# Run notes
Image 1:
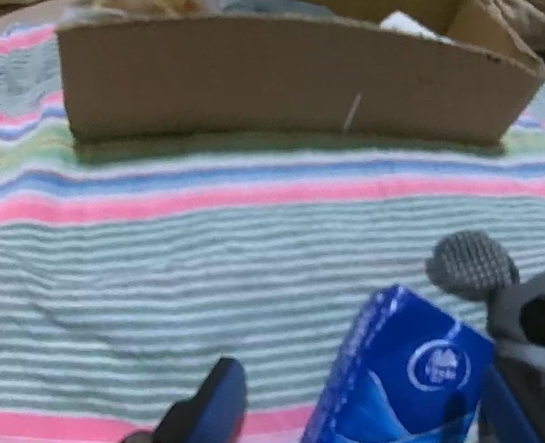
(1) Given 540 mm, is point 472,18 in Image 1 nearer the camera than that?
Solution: Yes.
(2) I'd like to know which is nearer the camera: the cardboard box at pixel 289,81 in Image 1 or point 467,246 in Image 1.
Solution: point 467,246 in Image 1
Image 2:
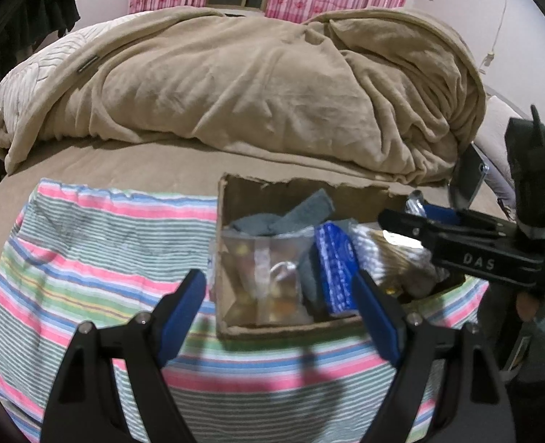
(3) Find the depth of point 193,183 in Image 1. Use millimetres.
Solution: 172
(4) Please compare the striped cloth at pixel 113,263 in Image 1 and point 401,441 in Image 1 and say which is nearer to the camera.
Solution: point 401,441 in Image 1
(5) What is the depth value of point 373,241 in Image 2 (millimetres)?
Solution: 182
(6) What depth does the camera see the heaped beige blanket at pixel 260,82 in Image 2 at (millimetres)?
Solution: 297
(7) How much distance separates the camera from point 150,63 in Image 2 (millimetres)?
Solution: 253
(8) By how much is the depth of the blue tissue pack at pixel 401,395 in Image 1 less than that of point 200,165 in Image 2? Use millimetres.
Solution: 220
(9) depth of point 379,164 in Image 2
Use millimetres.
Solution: 393
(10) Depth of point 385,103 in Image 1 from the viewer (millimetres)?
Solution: 187
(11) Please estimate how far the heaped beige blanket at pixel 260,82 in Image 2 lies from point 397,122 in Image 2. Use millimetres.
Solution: 275
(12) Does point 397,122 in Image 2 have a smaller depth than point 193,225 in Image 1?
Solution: No.
